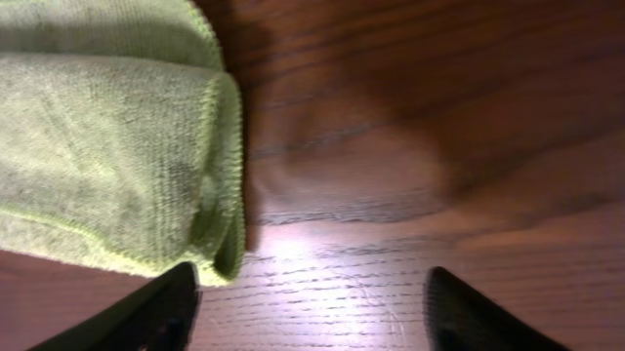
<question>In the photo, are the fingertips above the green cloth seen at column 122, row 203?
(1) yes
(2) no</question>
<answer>(2)</answer>
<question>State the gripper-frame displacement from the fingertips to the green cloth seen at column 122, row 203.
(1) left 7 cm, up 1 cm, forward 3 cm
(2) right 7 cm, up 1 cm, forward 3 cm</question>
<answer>(1)</answer>
